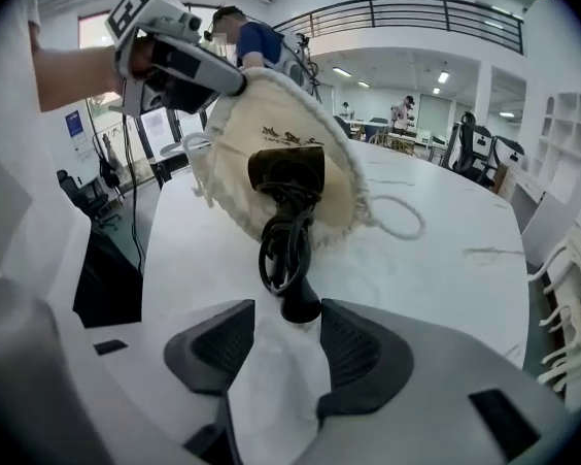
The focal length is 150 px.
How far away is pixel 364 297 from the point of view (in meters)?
0.13

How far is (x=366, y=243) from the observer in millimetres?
181

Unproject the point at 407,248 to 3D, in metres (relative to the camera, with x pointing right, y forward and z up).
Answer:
(0.145, 0.167, -0.022)

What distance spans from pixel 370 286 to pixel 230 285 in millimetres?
142

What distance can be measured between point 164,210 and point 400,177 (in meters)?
0.54

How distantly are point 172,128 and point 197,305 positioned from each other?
4526 mm

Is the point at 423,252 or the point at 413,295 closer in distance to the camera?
the point at 413,295

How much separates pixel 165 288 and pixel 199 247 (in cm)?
6.8

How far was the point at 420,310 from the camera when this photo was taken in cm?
11.4

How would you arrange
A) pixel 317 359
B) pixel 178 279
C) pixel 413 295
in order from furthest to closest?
pixel 178 279
pixel 413 295
pixel 317 359

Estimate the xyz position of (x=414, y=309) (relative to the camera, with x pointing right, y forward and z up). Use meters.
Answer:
(0.116, 0.116, -0.074)

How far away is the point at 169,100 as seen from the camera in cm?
12.3

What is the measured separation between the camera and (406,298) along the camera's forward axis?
0.13 metres

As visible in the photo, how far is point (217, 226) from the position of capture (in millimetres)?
224

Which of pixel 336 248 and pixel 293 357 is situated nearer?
pixel 293 357

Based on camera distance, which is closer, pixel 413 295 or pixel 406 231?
pixel 413 295

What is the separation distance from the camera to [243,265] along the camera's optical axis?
6.73 inches

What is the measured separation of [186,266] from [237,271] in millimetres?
71

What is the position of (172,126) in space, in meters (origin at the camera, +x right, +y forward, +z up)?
(-2.822, 2.684, 2.495)

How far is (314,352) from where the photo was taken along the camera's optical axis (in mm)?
105

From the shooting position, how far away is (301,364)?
99mm

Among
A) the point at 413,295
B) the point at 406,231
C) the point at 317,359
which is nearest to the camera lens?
the point at 317,359

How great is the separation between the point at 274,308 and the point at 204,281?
8.5cm
